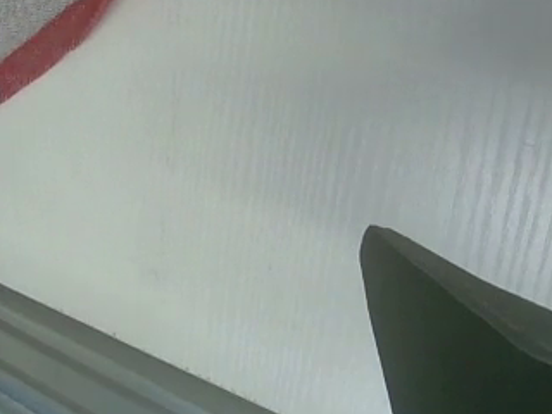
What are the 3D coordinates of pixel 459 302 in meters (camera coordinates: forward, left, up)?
(0.106, -0.027, -0.014)

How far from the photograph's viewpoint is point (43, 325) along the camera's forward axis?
378mm

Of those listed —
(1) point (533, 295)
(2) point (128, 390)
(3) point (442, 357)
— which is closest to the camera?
(3) point (442, 357)

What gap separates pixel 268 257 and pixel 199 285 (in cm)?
4.2

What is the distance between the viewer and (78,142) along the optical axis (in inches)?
12.84

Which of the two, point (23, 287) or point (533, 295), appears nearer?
point (533, 295)

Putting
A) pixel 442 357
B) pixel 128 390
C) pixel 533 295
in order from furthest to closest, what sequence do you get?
1. pixel 128 390
2. pixel 533 295
3. pixel 442 357

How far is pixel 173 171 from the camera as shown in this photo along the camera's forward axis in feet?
1.011

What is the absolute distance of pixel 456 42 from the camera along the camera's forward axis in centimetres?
23.9

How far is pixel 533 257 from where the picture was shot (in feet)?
0.837

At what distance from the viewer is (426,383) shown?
119mm

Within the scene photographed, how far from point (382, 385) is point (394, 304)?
17.5 cm

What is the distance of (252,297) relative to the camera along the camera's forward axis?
1.028 ft

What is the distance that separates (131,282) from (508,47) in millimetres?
206

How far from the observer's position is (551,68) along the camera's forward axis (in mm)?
229

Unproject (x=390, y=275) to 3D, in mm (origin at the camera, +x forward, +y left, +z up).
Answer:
(137, -22, -13)

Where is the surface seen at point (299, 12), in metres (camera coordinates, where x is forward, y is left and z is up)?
(0.257, -0.009, 0.074)

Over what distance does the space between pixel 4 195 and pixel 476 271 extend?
0.246m

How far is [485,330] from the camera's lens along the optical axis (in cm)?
9.7

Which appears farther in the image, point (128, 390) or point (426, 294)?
point (128, 390)

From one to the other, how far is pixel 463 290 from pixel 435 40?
151 millimetres

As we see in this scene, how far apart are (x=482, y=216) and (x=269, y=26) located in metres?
0.106

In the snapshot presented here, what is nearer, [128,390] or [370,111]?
[370,111]
